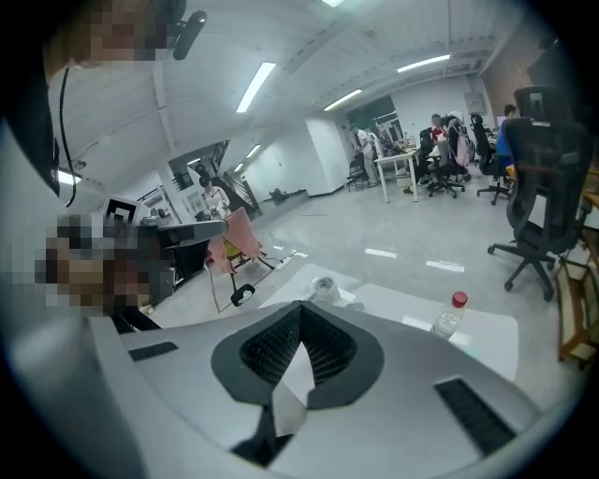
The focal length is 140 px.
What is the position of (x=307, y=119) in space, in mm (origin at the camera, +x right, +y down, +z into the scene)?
(154, -3353, 3424)

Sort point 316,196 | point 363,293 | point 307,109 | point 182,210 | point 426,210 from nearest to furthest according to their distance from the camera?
point 363,293 < point 426,210 < point 182,210 < point 307,109 < point 316,196

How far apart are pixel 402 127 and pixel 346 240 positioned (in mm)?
4633

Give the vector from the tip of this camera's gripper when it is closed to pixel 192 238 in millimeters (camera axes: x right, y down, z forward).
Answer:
(-158, -49, 76)

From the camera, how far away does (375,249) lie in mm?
1378

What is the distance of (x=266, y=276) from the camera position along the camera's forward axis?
1716 mm

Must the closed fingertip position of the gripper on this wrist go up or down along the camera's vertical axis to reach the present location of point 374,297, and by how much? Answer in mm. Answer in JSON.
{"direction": "down", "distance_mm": 195}

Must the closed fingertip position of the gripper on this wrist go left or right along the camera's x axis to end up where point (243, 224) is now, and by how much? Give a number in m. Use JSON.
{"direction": "left", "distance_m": 0.617}

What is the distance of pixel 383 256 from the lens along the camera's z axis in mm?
1242

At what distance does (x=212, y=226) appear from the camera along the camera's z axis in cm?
20.2

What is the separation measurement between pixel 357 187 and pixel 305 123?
7.826ft

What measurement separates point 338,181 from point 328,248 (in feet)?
11.094

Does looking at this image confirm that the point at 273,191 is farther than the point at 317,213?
Yes

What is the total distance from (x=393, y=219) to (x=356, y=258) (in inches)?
35.17

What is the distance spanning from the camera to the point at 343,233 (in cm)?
193.7

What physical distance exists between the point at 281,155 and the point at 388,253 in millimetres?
4909

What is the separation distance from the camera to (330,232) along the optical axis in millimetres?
2100

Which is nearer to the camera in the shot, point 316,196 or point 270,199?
point 316,196

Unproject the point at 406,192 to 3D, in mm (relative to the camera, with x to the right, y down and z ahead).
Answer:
(2012, -829, 2310)

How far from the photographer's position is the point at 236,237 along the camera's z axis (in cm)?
139.6

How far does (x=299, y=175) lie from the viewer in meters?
4.724

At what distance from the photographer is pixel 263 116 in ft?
10.238

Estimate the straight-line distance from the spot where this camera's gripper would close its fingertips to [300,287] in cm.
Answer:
57.1

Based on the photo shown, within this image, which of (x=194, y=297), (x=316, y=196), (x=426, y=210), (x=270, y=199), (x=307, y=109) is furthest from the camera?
(x=270, y=199)

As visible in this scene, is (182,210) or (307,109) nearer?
(182,210)

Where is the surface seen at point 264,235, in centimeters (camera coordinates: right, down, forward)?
(-87.1, 0.0, 320.9)

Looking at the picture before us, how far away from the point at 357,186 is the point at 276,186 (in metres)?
3.290
